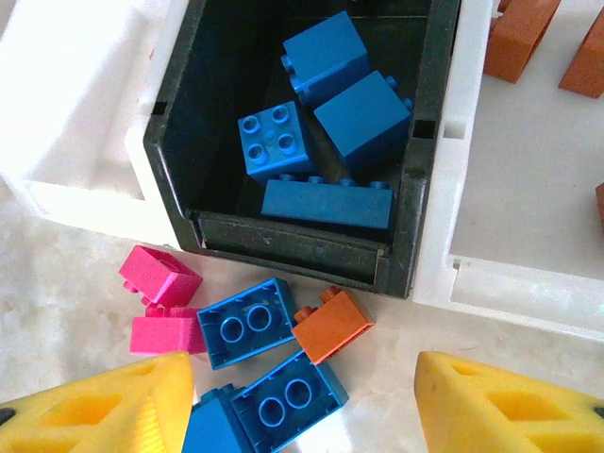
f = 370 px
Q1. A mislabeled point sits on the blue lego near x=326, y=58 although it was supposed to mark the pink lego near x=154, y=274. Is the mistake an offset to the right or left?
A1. Right

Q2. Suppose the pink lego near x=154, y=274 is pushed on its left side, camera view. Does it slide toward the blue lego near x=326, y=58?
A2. Yes

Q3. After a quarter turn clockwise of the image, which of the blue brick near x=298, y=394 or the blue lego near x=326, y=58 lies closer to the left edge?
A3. The blue brick

